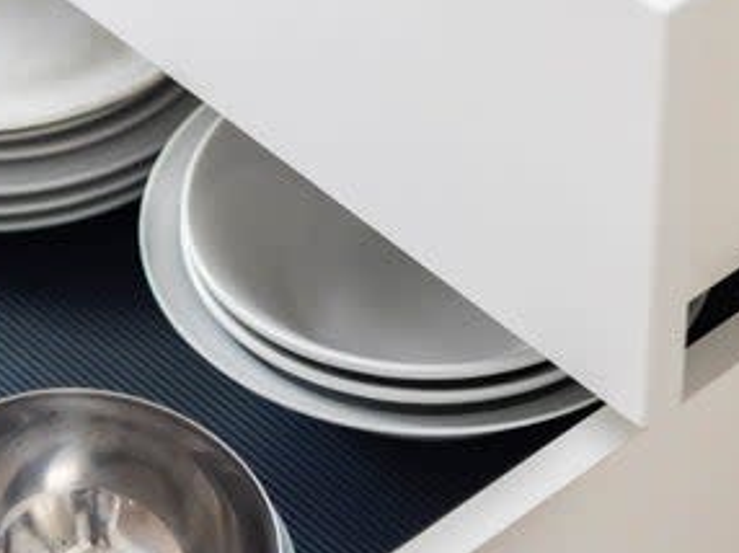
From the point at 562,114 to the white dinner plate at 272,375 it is 0.32m.
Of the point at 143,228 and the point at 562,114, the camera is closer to the point at 562,114.
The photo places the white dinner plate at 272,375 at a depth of 2.36m.
